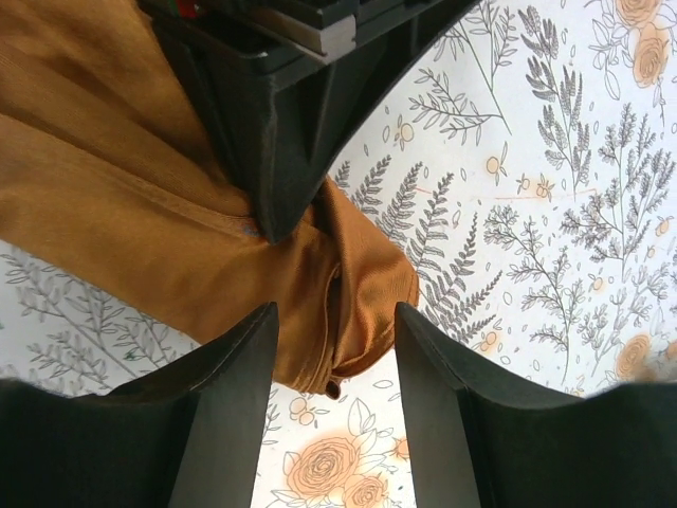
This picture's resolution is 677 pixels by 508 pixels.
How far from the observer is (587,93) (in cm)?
22.8

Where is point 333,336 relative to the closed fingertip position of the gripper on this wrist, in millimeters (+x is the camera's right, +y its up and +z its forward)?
(-1, -13, 25)

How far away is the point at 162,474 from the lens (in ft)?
0.199

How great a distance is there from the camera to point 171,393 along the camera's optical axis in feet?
0.234

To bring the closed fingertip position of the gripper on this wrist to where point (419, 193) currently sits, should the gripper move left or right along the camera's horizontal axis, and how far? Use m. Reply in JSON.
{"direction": "right", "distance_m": 0.041}

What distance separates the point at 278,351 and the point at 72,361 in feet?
0.265

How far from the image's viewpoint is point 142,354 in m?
0.173

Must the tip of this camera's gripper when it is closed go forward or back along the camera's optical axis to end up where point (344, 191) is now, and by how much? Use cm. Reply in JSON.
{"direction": "forward", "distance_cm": 3.8}

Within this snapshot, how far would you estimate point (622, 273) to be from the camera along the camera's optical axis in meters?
0.291

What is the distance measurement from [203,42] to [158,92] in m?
0.048

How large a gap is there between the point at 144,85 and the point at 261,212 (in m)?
0.056

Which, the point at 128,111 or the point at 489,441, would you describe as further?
the point at 128,111

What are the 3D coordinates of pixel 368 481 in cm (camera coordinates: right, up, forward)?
(1.8, -13.5, 25.0)

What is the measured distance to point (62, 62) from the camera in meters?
0.125

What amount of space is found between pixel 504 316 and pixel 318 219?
0.145 m

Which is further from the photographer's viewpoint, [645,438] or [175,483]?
[175,483]

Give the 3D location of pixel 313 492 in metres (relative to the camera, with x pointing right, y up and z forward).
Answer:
(-0.014, -0.133, 0.235)

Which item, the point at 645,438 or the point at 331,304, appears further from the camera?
the point at 331,304

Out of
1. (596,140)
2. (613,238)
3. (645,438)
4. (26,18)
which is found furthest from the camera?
(613,238)

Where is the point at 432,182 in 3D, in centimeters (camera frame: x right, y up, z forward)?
(4.6, 3.7, 20.5)

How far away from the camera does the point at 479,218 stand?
0.734 ft

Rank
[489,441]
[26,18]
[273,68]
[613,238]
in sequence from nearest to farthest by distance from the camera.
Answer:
[489,441] → [273,68] → [26,18] → [613,238]

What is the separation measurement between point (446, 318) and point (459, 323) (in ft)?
0.035

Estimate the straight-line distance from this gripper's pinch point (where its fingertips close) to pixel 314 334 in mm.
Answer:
32

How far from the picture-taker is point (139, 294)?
157mm

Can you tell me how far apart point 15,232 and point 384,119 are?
0.146 metres

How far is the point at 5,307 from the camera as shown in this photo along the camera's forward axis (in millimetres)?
148
